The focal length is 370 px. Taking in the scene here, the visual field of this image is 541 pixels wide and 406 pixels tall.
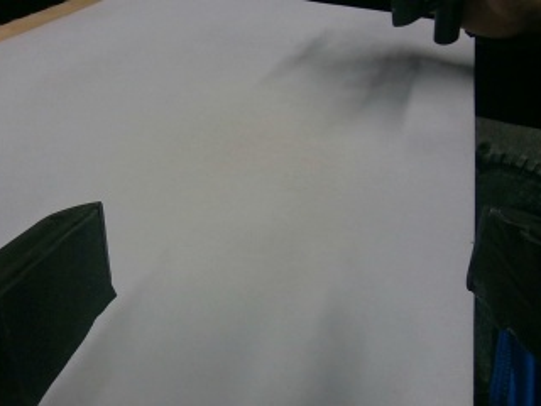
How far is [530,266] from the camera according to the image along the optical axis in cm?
7.4

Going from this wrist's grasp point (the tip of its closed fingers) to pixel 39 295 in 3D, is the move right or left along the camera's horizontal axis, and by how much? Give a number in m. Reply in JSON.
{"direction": "left", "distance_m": 0.047}

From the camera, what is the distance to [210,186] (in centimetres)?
24.7

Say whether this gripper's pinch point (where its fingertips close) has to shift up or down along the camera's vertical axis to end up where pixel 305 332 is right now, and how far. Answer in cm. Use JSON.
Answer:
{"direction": "down", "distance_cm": 5.5}

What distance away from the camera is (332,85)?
35.8cm

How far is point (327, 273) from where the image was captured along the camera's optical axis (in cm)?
20.3

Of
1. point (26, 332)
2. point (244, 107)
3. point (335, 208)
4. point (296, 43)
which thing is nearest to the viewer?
point (26, 332)

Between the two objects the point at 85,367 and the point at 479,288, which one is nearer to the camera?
the point at 479,288

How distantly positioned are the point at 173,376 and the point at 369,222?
14.3 cm

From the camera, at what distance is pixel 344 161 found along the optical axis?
275mm

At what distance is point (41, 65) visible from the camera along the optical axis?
36.2cm

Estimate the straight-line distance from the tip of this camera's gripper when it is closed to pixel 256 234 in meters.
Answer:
0.108

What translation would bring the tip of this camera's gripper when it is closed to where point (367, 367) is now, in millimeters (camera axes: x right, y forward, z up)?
(40, 54, -67)

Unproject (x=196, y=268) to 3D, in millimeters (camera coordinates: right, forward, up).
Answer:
(-41, 200, -36)

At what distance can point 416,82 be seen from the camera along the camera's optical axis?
36.9 cm

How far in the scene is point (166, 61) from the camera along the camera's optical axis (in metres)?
0.381

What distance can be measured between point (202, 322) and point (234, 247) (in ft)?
0.159

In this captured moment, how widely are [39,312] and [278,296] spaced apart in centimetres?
13.7

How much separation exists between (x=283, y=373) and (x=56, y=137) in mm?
242

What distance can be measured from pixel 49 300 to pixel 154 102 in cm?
28.2

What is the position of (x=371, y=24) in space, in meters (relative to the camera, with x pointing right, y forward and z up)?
(0.130, 0.480, 0.231)

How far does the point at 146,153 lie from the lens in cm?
27.0

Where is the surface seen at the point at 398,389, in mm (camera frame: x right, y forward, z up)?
(56, 162, -82)

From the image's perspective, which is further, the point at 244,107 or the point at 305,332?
the point at 244,107

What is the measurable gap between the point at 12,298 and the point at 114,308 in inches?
5.13

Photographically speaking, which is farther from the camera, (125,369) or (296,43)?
(296,43)

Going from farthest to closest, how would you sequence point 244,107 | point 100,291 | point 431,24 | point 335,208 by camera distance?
point 431,24
point 244,107
point 335,208
point 100,291
